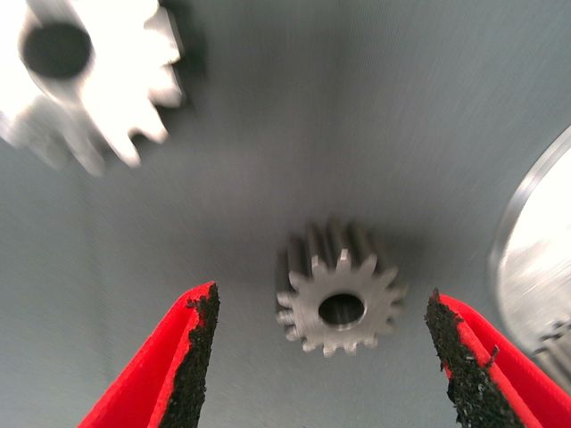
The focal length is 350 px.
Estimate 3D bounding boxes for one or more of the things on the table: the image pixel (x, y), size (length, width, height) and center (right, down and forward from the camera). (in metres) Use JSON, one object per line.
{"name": "small metal gear", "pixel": [337, 287], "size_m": [0.042, 0.039, 0.025], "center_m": [0.018, 0.026, 0.125]}

